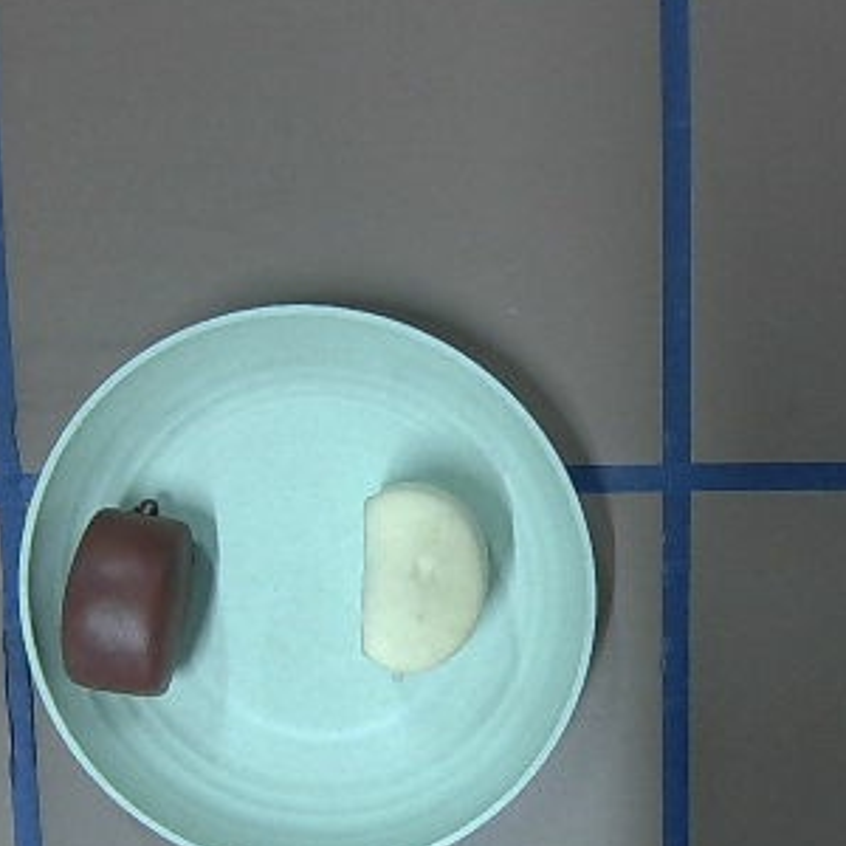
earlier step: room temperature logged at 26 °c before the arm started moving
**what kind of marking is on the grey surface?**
it has straight blue lines that look like tape, crossing each other.

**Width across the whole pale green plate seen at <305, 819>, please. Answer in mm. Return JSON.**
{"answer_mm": 202}

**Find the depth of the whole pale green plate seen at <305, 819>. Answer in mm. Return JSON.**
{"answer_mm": 477}

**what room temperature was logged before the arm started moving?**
it was logged at 26 °c.

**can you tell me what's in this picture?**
a pale green round dish on a grey surface with blue lines, holding a dark reddish-brown object and a cream-coloured piece with one flat side.

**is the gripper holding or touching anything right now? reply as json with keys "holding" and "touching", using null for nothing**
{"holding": null, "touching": null}

